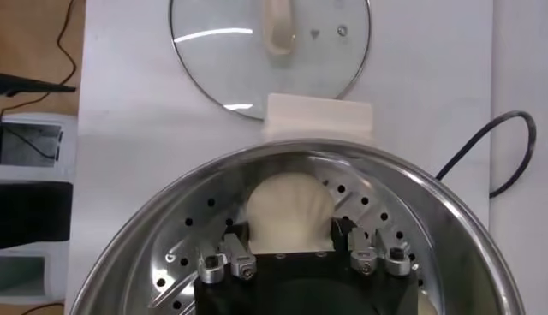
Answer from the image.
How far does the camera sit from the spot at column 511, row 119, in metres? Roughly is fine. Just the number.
0.42
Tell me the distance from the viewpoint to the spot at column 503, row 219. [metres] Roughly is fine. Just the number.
0.43
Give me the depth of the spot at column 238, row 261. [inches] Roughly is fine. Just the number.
6
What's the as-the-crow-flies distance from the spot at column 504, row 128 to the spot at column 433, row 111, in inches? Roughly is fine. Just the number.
5
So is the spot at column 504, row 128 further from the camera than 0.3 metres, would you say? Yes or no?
Yes.
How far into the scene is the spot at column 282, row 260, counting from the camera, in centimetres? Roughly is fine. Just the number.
16
